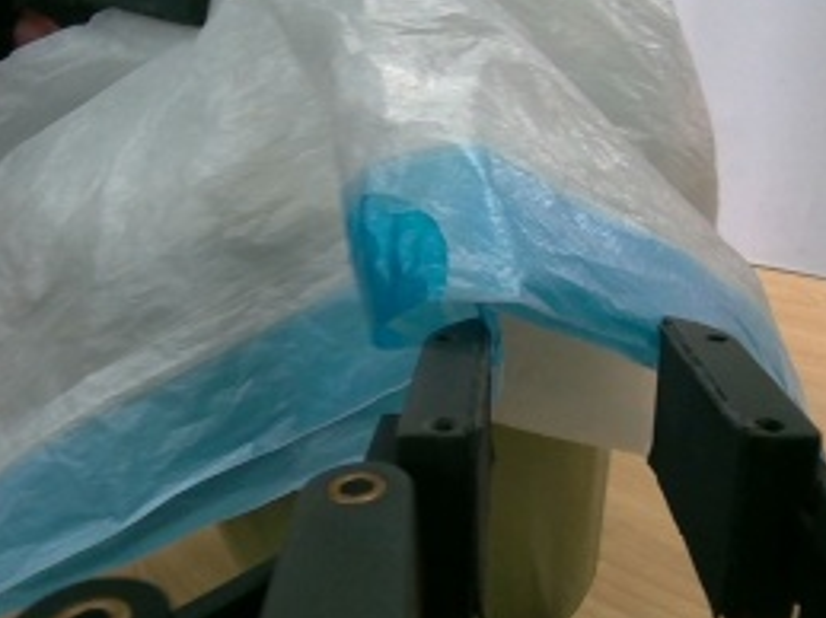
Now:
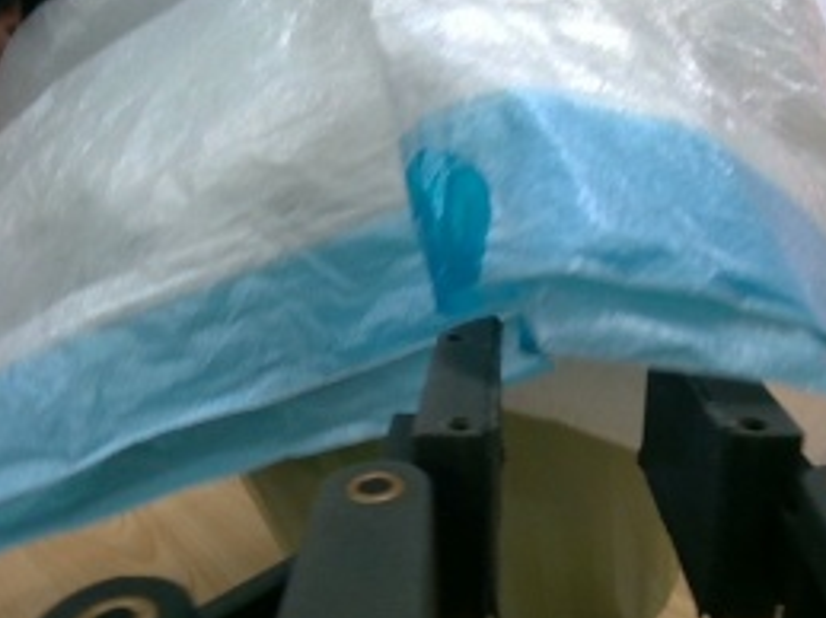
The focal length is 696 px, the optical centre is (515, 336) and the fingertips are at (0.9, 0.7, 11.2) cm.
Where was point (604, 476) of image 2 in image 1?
[532, 483]
